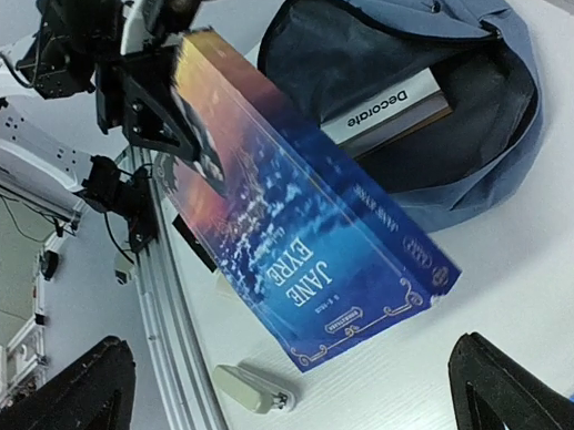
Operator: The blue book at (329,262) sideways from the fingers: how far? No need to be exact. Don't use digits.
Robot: Right: seventeen millimetres
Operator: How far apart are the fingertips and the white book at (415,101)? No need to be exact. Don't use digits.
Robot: Three hundred seventy millimetres
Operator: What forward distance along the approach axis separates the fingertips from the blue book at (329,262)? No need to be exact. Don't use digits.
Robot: One hundred one millimetres
